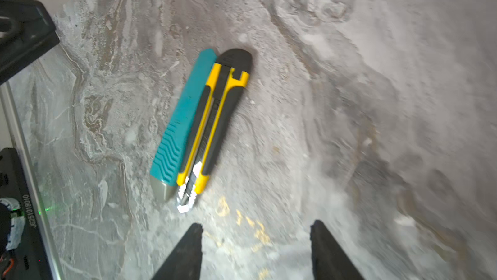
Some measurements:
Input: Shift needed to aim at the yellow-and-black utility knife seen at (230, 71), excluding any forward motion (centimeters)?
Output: Left by 1.9 cm, up by 3.0 cm
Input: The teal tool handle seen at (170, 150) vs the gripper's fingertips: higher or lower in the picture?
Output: Higher
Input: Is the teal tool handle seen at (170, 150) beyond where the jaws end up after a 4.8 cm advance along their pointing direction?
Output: Yes
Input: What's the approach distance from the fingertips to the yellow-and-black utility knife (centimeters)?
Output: Approximately 14.5 cm
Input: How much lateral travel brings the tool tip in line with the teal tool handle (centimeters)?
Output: Left by 8.2 cm
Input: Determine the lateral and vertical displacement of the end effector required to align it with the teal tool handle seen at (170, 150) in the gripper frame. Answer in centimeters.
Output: Left by 8.2 cm, down by 4.1 cm
